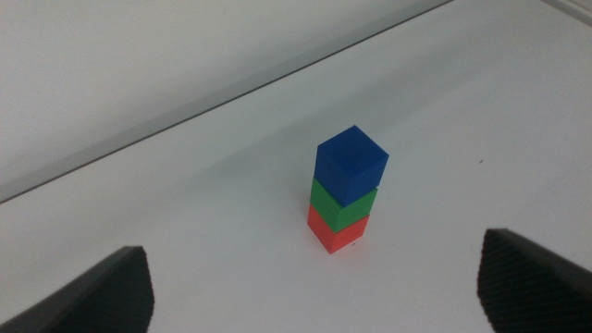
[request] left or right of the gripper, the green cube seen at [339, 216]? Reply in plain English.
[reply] From the hand's current position, the green cube seen at [339, 216] is to the right.
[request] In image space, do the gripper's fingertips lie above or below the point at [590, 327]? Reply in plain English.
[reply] The gripper's fingertips appear above the point at [590, 327] in the camera image.
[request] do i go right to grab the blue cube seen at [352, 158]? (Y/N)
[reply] Y
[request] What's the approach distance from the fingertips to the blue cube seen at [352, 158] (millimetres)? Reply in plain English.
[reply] To be level with the blue cube seen at [352, 158], the gripper must still advance 266 millimetres.
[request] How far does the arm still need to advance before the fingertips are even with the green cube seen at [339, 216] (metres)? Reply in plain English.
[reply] The axial distance from the jaws to the green cube seen at [339, 216] is 0.281 metres.
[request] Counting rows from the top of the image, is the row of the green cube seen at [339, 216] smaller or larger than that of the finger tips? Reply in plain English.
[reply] The row number is smaller for the green cube seen at [339, 216].
